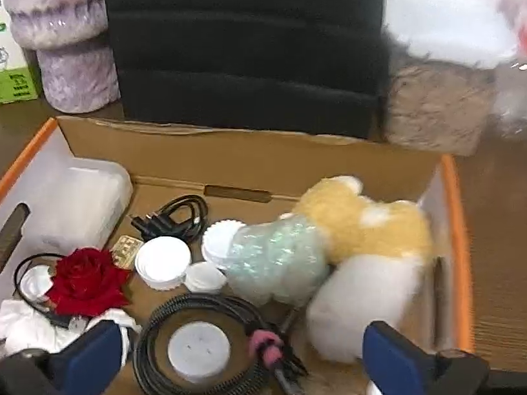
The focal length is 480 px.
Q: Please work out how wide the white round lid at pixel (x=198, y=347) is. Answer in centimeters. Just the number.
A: 4.1
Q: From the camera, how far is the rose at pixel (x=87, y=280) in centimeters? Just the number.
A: 32.3
